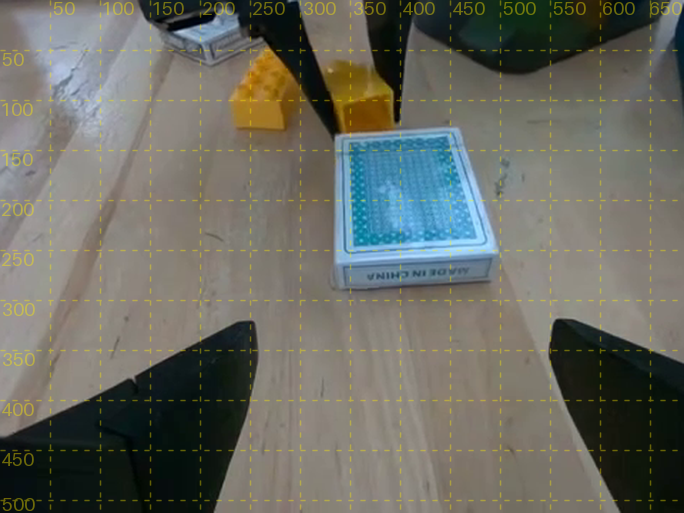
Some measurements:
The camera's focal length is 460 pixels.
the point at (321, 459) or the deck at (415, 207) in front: the point at (321, 459)
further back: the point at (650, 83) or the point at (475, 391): the point at (650, 83)
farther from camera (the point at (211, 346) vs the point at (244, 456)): the point at (244, 456)
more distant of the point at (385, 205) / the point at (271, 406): the point at (385, 205)
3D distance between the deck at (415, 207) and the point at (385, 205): 0.013 metres
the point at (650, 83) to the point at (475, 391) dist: 0.260 metres
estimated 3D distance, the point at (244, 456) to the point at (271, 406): 0.019 metres
